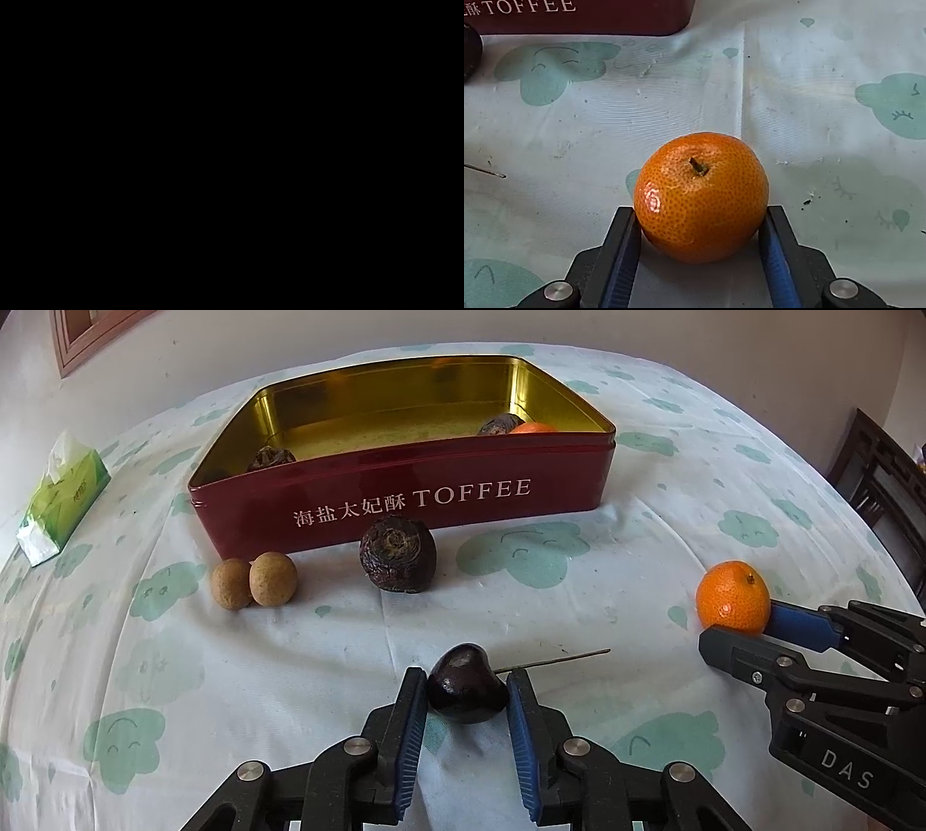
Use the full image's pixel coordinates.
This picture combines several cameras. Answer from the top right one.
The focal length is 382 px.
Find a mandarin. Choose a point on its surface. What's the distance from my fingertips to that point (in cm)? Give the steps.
Where the fingertips would meet: pixel (701, 226), depth: about 12.9 cm
Mandarin: pixel (701, 195), depth: about 10.3 cm
Forward = object depth - fingertip depth = 10.3 - 12.9 = -2.6 cm
Right of the fingertips: about 0.0 cm
Down from the fingertips: about -1.6 cm
Total distance = sqrt(forward^2 + right^2 + down^2) = sqrt((-2.6)^2 + 0.0^2 + (-1.6)^2) = 3.1 cm
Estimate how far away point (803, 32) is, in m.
0.19
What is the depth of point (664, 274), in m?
0.12
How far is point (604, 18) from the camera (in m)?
0.19
